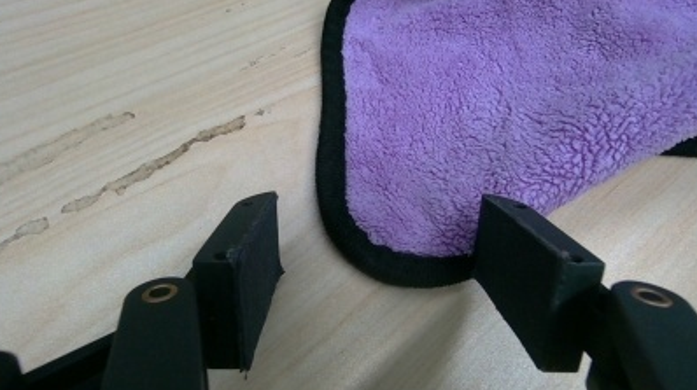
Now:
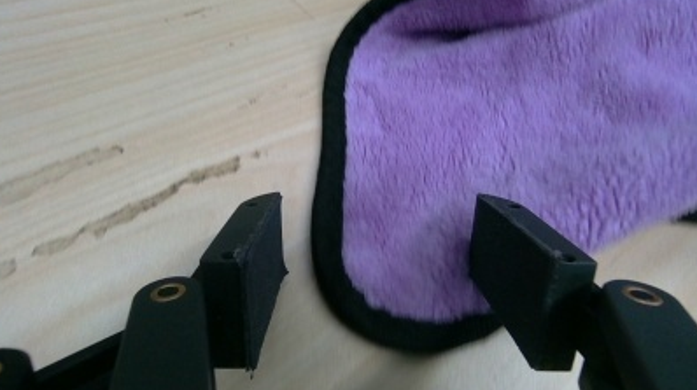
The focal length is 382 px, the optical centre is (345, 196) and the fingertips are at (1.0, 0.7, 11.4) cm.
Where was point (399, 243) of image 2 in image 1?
[400, 186]
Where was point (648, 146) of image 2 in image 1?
[640, 78]
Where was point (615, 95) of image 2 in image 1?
[608, 32]
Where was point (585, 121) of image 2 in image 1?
[579, 59]
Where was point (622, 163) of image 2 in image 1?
[614, 98]
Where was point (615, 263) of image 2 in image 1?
[610, 195]
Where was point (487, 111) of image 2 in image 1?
[482, 58]
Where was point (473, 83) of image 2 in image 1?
[467, 32]
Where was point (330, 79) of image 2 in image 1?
[327, 37]
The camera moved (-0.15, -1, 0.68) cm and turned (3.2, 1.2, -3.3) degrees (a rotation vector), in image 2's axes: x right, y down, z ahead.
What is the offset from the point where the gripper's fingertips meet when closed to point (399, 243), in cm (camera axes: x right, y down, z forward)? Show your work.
In image 1: (400, 186)
Lens distortion: small
Corrected for the turn = (400, 186) rotated by (-3.2, -1.2, 3.3) degrees = (392, 210)
Shift in y = 210 - 243 = -33 px
Pixels from centre = 210 - 196 = 14 px
Depth = (focal length * move down - pixels from centre * move ahead) / shift = (382 * (-1) - 14 * 0.68) / (-33) = (-382 - 9.52) / (-33) = -391.52 / (-33) = 11.9 cm
Right of the camera = (x - centre x) * depth / focal length = (399 - 345) * 11.9 / 382 = 1.7 cm
Down from the camera = (y - centre y) * depth / focal length = (243 - 196) * 11.9 / 382 = 1.5 cm
From the fingertips = (right, down, depth) - fingertips = (1.7, 1.5, 11.9) - (1.0, 0.7, 11.4) = (0.7, 0.8, 0.5) cm
Between the fingers? yes
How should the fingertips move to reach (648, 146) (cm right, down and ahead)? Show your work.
In image 1: (640, 78)
Lens distortion: small
Corrected for the turn = (640, 78) rotated by (-3.2, -1.2, 3.3) degrees = (629, 119)
Shift in y = 119 - 146 = -27 px
Pixels from centre = 119 - 196 = -77 px
Depth = (focal length * move down - pixels from centre * move ahead) / shift = (382 * (-1) - (-77) * 0.68) / (-27) = (-382 - (-52.36)) / (-27) = -329.64 / (-27) = 12.2 cm
Right of the camera = (x - centre x) * depth / focal length = (648 - 345) * 12.2 / 382 = 9.7 cm
Down from the camera = (y - centre y) * depth / focal length = (146 - 196) * 12.2 / 382 = -1.6 cm
From the fingertips = (right, down, depth) - fingertips = (9.7, -1.6, 12.2) - (1.0, 0.7, 11.4) = (8.7, -2.3, 0.8) cm
Between the fingers? no
